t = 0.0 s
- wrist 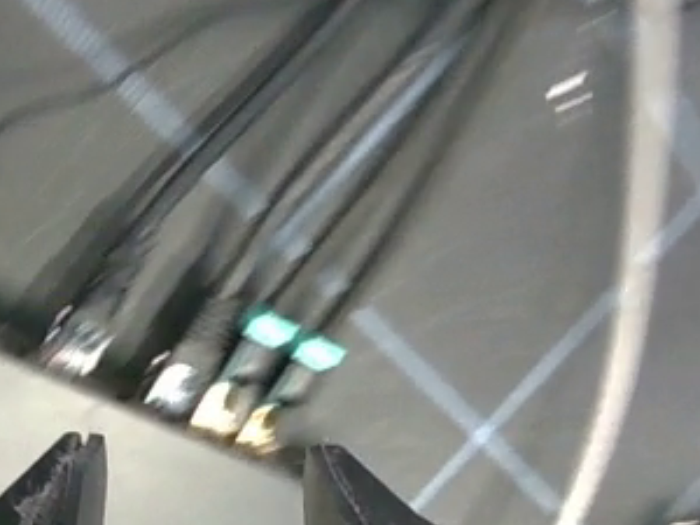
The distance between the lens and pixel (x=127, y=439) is 0.22 m.
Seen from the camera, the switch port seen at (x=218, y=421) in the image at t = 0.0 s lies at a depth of 0.23 m.
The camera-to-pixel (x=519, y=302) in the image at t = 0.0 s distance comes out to 0.29 m.
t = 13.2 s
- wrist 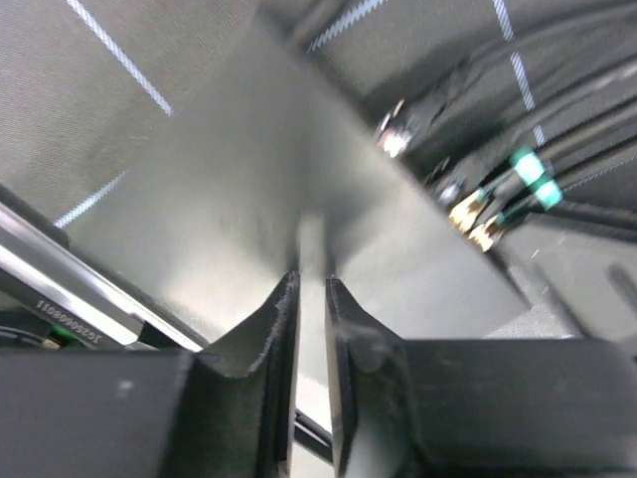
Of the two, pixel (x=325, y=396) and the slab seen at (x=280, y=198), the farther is pixel (x=325, y=396).
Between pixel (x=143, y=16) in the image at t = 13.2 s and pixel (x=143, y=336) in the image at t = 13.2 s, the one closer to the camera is pixel (x=143, y=16) in the image at t = 13.2 s.
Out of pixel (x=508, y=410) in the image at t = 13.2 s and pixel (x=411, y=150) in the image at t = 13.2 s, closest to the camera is pixel (x=508, y=410) in the image at t = 13.2 s.
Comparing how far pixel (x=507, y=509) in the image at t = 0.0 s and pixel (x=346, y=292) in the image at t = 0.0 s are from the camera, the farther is pixel (x=507, y=509) in the image at t = 0.0 s.
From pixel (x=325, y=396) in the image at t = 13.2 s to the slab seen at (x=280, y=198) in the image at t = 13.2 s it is 0.15 m.
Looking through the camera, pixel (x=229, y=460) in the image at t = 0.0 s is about 0.23 m away.
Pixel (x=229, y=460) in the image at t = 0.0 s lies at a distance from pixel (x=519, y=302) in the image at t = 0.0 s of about 0.11 m.
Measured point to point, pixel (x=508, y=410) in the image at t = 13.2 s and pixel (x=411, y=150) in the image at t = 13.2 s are 0.13 m apart.
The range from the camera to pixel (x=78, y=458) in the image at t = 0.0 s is 0.13 m.
